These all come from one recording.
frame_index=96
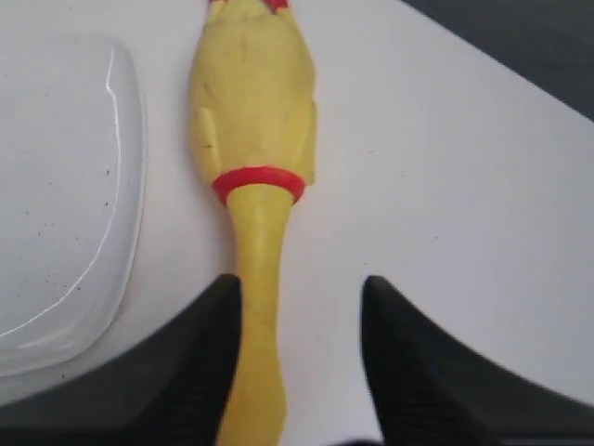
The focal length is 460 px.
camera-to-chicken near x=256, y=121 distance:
25.7 centimetres.
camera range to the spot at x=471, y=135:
33.9 centimetres.
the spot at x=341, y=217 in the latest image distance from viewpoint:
30.8 centimetres.
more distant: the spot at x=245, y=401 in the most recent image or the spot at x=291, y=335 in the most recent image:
The spot at x=291, y=335 in the most recent image.
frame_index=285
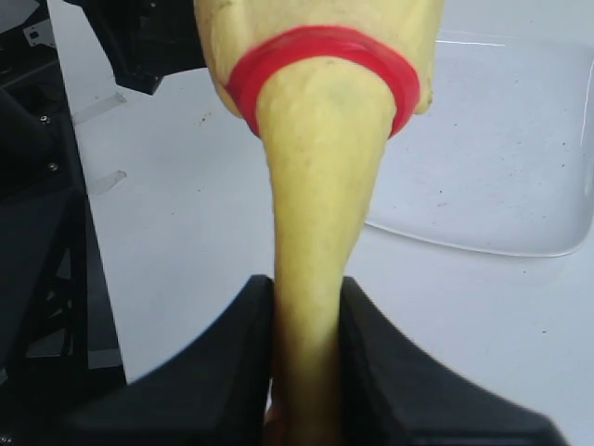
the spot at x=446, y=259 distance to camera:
37.1 centimetres.
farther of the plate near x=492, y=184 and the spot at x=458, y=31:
The spot at x=458, y=31.
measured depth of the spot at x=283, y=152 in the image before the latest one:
25.6 centimetres.
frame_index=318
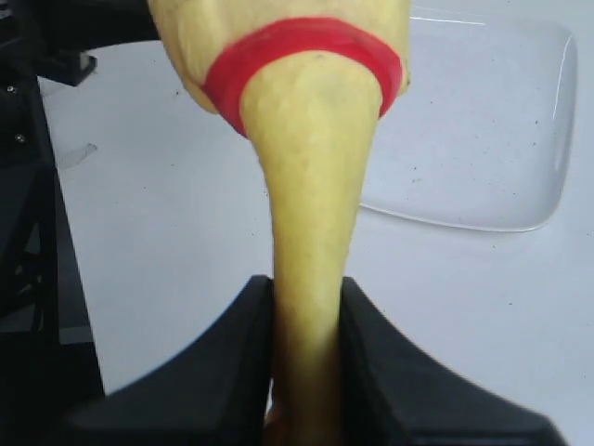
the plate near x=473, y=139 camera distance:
40.2 centimetres.
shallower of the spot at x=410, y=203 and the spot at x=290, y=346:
The spot at x=290, y=346.
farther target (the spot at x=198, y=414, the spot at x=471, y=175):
The spot at x=471, y=175.
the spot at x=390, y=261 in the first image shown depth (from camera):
29.6 centimetres.
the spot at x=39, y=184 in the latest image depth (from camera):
44.7 centimetres.
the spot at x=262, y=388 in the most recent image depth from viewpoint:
9.6 centimetres.
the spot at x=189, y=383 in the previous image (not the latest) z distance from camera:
6.6 centimetres.
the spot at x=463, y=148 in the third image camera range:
39.9 centimetres.
